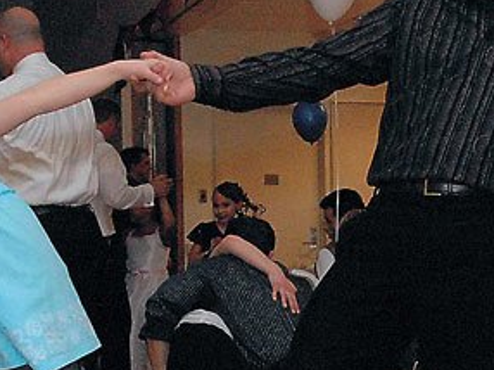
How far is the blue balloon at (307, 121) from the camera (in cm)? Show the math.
Edges: (311, 102), (311, 145)
Physical span: about 24.9 cm
Span in pixels = 145 - 102 = 43 px
Focal length: about 1330 px
Distance = focal length * physical span / span in pixels = 1330 * 24.9 / 43 = 770.2 cm
